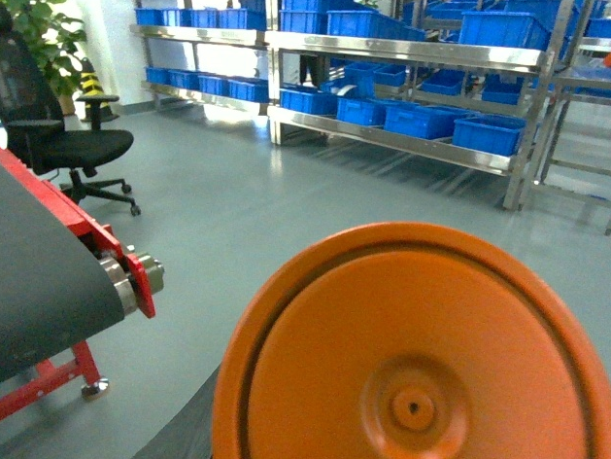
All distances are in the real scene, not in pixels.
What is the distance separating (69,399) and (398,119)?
7.653ft

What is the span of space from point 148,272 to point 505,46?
86.16 inches

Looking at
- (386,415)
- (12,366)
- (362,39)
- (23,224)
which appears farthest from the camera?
(362,39)

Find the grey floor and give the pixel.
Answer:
(239,210)

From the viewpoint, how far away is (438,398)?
9.3cm

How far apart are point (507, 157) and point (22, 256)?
235.5cm

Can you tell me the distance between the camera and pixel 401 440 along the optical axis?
92mm

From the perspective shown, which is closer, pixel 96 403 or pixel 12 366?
pixel 12 366

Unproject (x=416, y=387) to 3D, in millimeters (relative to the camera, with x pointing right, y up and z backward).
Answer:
(28, -39, -95)

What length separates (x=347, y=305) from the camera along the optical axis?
0.097 metres

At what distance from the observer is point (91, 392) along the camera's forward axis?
1.270 metres

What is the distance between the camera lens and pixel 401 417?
93mm

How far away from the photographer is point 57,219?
618 mm

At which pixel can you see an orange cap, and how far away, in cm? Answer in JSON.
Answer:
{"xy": [413, 356], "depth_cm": 9.7}

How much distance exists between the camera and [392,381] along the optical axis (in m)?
0.097

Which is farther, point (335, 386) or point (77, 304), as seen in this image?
point (77, 304)

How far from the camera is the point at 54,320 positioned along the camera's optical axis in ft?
1.507

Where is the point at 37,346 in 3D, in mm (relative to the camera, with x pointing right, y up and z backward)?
(-306, -134, -446)

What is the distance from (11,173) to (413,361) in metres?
0.930
